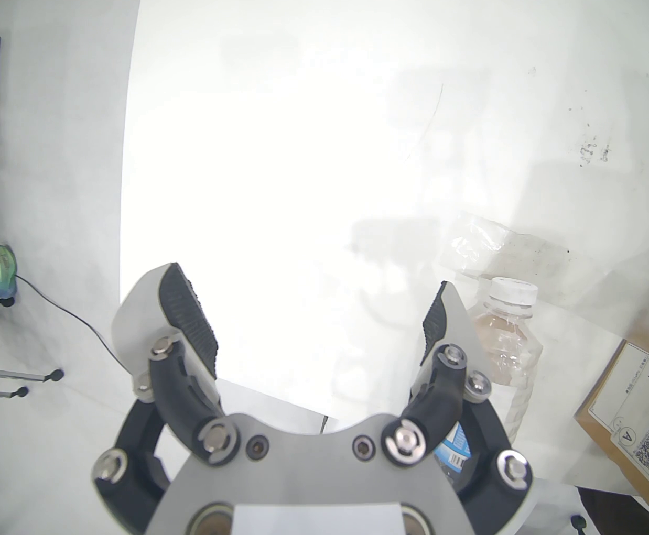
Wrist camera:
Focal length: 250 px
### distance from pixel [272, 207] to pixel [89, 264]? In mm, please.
About 1263 mm.

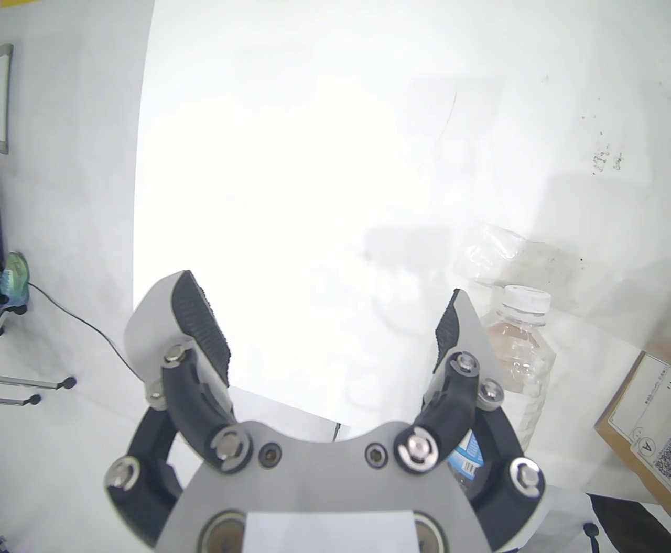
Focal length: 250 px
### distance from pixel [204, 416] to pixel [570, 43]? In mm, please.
About 315 mm.

